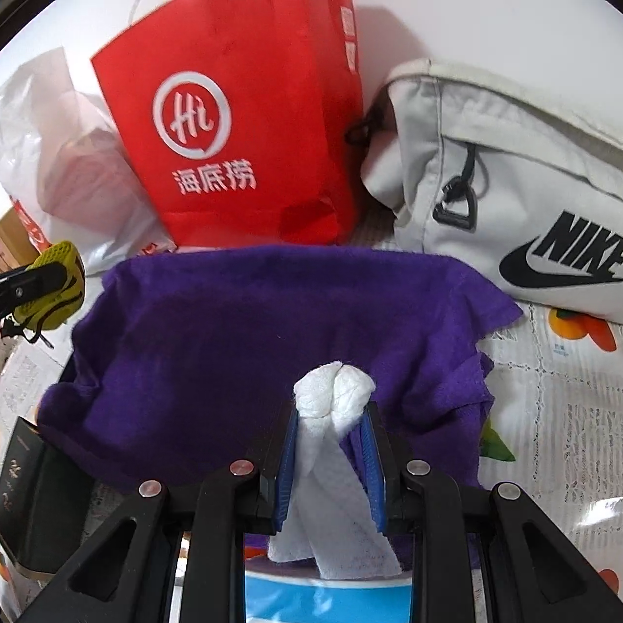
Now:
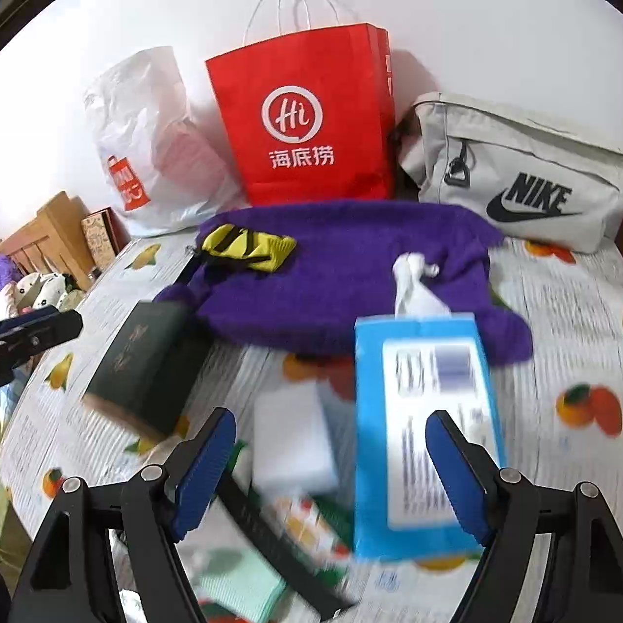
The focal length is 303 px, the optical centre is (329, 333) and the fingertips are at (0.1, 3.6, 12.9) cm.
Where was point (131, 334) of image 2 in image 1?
[10, 468]
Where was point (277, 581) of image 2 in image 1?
out of view
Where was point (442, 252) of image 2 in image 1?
[417, 348]
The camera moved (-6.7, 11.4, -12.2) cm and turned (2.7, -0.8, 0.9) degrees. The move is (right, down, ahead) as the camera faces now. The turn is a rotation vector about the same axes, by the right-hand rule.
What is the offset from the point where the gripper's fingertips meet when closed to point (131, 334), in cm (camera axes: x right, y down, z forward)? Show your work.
Same point in image 1: (10, 468)
Lens distortion: too large to triangulate
Estimated depth ≈ 23.5 cm
Right of the camera ≈ -18.3 cm
Down from the camera ≈ 0.1 cm
Offset = (right, down, depth) − fingertips = (-18.3, 0.1, 23.5) − (0.1, 3.6, 12.9) = (-18.4, -3.5, 10.6) cm
Between the fingers? no
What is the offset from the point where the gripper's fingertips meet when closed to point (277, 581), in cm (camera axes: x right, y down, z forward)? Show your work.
Same point in image 1: out of view, so can't triangulate
Estimated depth ≈ 14.6 cm
Right of the camera ≈ -3.5 cm
Down from the camera ≈ 16.2 cm
Offset = (right, down, depth) − fingertips = (-3.5, 16.2, 14.6) − (0.1, 3.6, 12.9) = (-3.6, 12.6, 1.7) cm
Between the fingers? no
